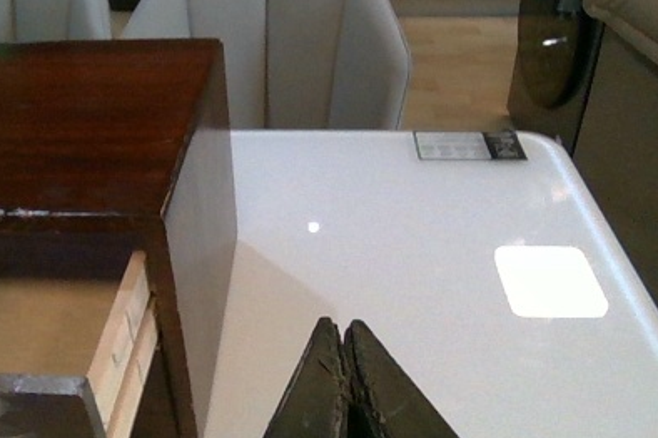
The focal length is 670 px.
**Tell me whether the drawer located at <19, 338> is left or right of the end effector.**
I'd say left.

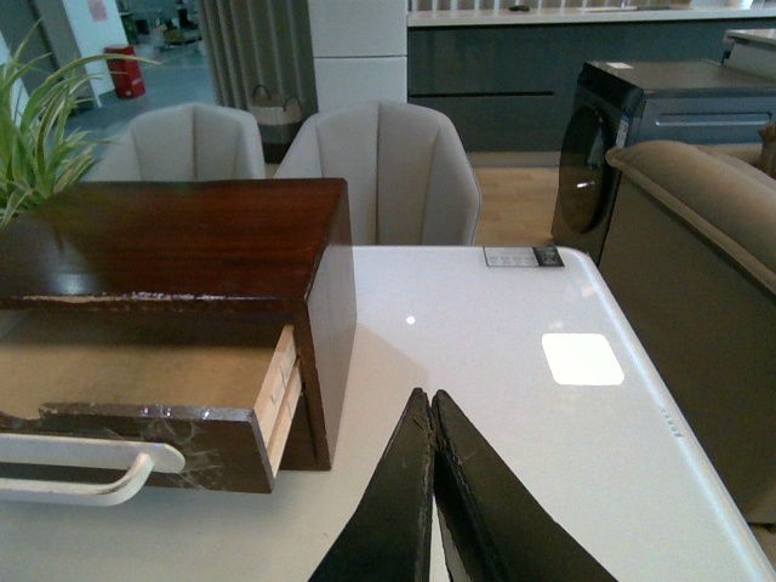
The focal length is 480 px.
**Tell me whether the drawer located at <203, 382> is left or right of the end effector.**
I'd say left.

